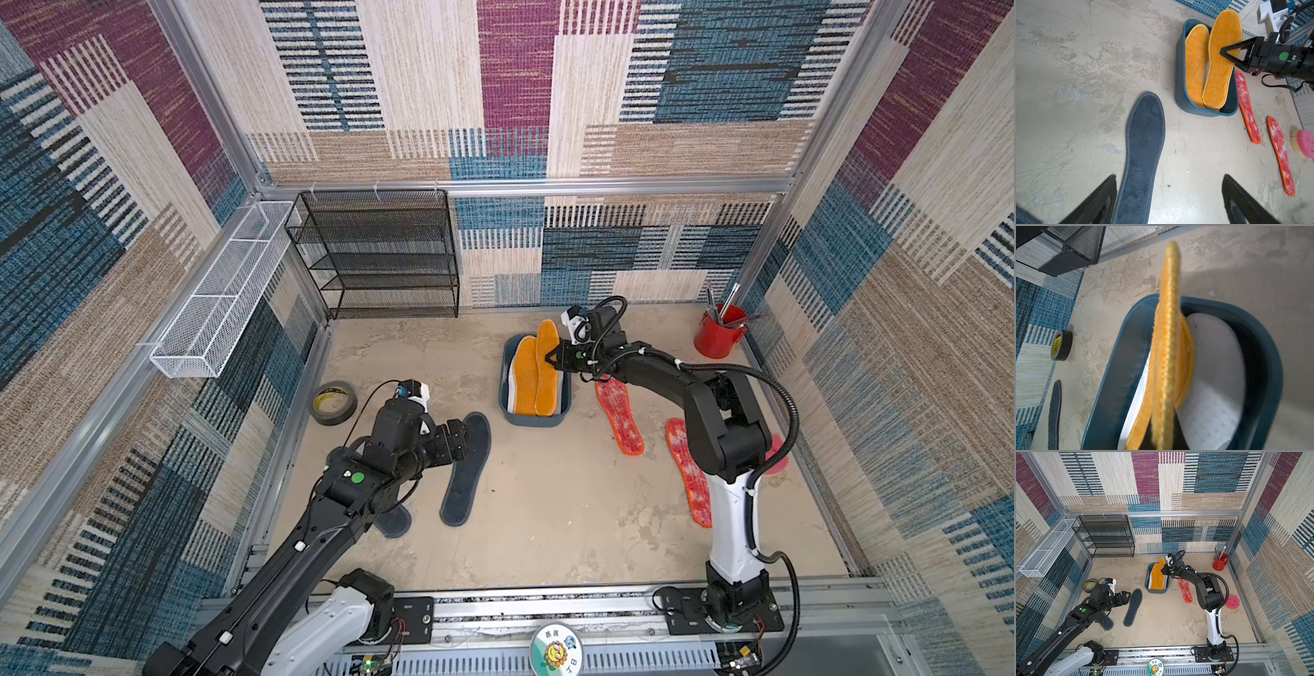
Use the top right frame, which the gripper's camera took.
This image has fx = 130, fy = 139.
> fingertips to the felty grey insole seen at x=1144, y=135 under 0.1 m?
No.
